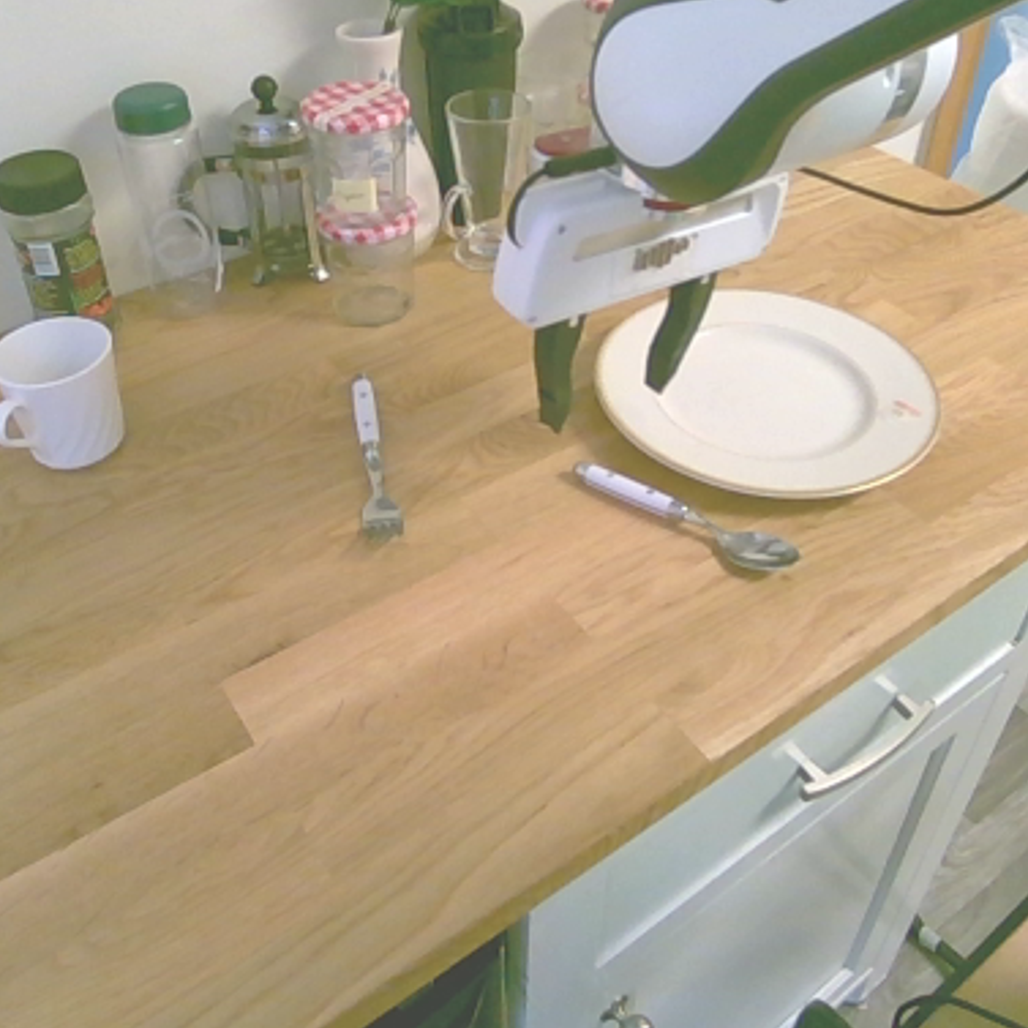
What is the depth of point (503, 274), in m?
0.596
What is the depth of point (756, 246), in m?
0.677
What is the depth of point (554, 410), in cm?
68.1
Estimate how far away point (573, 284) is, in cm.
60.1
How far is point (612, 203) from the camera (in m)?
0.581
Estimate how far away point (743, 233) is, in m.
0.661
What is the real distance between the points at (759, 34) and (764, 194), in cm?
26.7
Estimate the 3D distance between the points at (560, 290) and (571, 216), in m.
0.047
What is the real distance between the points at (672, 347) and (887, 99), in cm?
27.0
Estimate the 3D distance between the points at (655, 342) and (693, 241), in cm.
9.9
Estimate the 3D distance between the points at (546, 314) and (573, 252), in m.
0.039
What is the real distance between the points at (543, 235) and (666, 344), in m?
0.178
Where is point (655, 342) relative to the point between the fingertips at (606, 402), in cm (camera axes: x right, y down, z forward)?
3.4, -4.0, 0.4
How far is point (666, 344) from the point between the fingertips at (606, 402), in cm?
5.5
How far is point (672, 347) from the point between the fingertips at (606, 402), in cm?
5.6
